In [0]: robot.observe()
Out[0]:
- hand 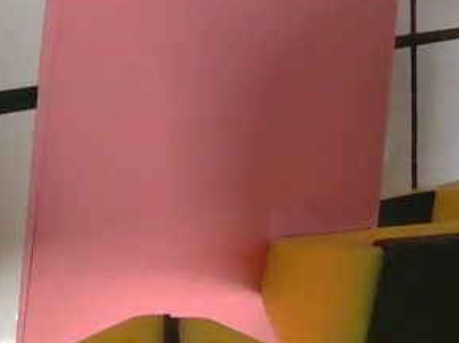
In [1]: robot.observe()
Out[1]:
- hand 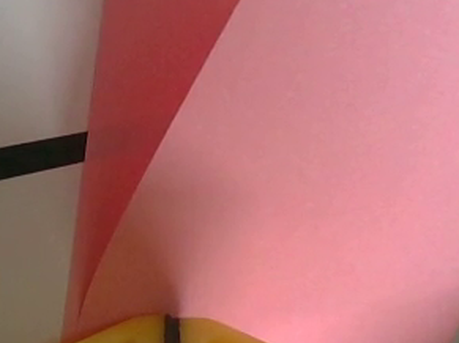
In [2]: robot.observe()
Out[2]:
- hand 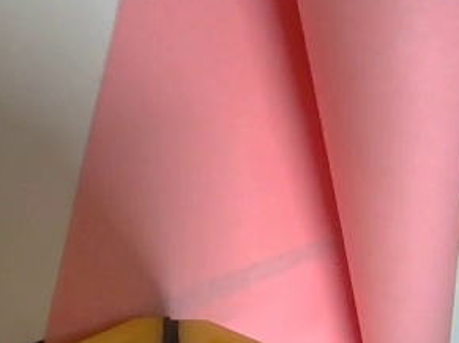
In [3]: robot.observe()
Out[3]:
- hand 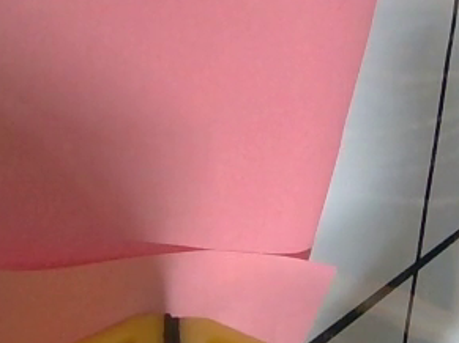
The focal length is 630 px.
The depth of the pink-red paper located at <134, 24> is 0.08 m.
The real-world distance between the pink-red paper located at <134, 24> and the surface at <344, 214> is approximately 0.08 m.
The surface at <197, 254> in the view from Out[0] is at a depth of 0.14 m.
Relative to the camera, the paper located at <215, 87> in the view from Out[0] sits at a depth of 0.14 m.
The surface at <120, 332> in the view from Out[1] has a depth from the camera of 0.09 m.
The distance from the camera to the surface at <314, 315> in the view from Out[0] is 0.12 m.
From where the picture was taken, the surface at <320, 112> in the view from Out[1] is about 0.11 m away.
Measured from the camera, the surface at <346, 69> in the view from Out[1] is 0.11 m away.
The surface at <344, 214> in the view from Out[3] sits 0.15 m from the camera.
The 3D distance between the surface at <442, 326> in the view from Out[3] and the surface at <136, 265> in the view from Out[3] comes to 0.18 m.
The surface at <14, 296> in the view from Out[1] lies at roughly 0.08 m from the camera.
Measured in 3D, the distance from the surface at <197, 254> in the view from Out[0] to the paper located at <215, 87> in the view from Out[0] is 0.04 m.
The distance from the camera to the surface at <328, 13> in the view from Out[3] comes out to 0.12 m.
